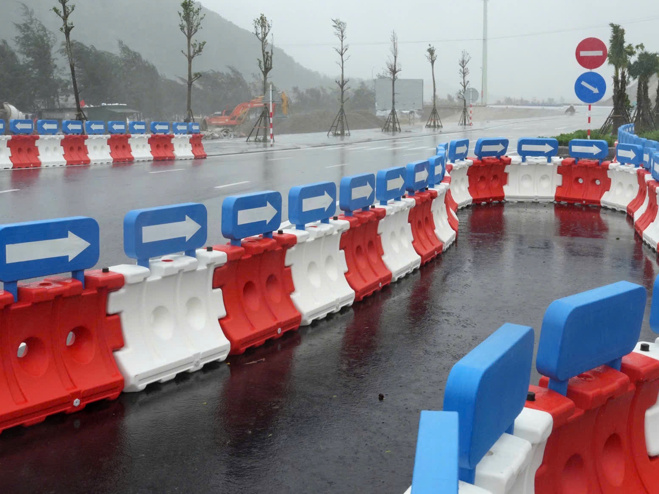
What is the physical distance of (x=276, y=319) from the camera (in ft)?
23.8

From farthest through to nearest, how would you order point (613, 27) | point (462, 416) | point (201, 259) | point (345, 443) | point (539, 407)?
point (613, 27), point (201, 259), point (345, 443), point (539, 407), point (462, 416)

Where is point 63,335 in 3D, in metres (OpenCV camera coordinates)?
(-1.86, 0.62, 5.71)

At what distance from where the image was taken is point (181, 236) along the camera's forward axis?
6512mm

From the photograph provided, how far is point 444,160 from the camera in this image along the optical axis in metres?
12.6

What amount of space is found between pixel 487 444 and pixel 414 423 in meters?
2.67

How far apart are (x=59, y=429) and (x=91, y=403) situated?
419mm

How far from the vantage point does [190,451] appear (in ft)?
16.4

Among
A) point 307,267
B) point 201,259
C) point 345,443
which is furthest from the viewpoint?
point 307,267

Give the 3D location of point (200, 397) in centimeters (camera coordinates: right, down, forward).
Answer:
(-94, 111, 588)

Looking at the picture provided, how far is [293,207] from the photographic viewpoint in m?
7.88

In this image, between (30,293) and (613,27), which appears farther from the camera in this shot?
(613,27)

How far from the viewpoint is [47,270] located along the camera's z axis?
18.2 feet

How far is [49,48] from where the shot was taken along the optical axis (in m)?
60.0

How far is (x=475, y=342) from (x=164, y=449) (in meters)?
3.19

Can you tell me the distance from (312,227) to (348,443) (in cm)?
339

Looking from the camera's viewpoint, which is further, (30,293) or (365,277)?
(365,277)

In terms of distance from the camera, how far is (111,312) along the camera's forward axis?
5962 mm

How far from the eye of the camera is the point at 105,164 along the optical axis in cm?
2731

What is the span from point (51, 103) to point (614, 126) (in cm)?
4127

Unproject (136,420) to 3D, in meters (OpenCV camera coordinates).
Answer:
(-1.31, 1.18, 5.49)

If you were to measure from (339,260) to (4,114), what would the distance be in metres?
44.1

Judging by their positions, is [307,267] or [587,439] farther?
[307,267]
